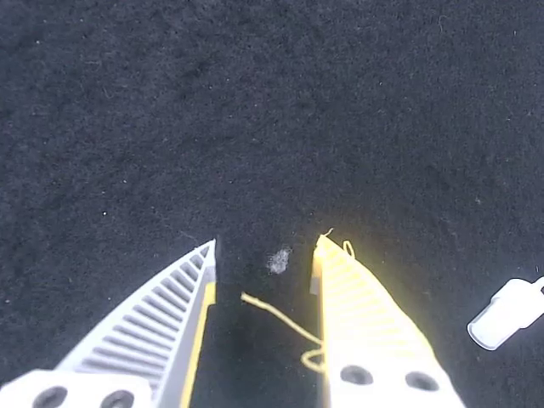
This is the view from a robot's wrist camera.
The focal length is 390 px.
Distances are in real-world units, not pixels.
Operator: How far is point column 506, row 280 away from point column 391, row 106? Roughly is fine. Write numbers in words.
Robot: twelve centimetres
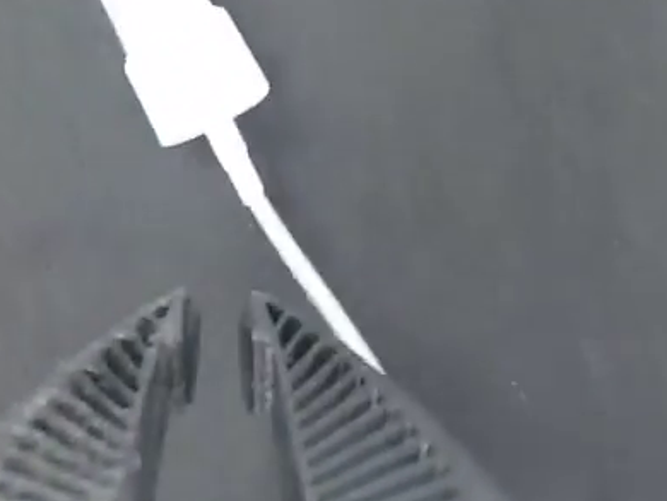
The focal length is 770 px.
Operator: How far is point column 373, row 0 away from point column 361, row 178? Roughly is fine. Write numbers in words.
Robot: four centimetres
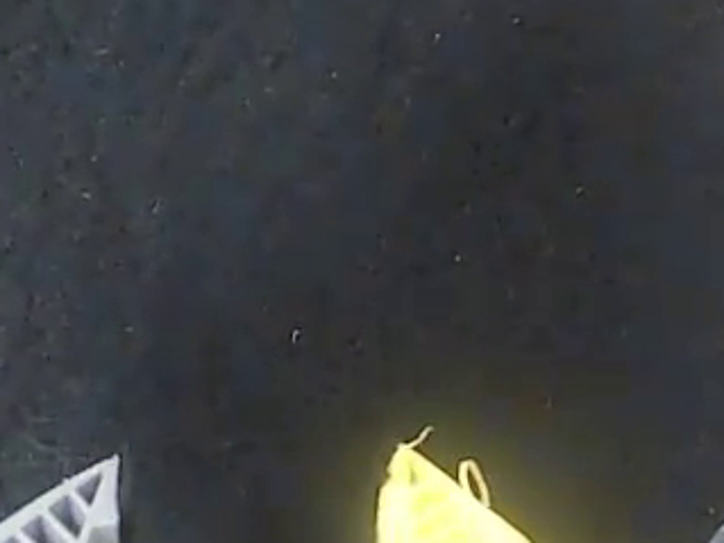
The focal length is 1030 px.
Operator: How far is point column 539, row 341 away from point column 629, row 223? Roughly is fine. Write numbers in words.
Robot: two centimetres
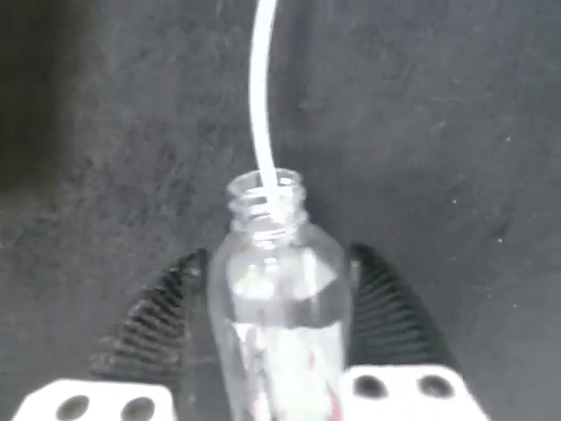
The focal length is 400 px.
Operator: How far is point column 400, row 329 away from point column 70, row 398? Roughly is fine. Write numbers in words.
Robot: seven centimetres
